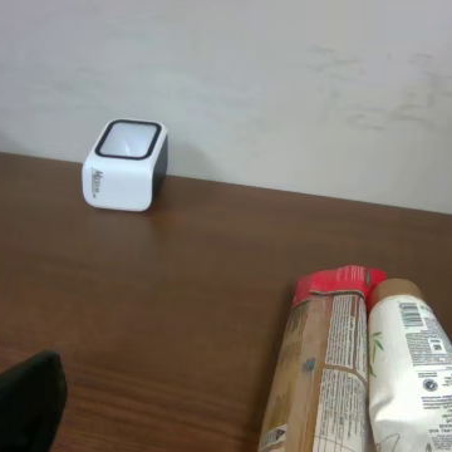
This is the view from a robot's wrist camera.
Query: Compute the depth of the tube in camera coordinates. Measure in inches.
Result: 9.4
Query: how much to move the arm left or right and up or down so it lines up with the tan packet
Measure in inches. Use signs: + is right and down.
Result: (1.5, 4.8)
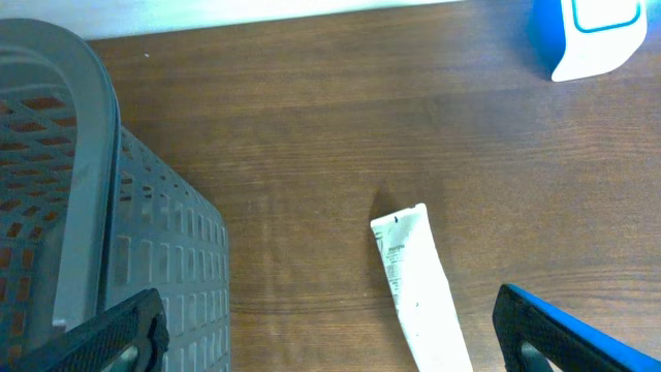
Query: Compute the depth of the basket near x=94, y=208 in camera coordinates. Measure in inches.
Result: 5.6
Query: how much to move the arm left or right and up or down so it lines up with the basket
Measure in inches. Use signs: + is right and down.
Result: (-4.0, 0.0)
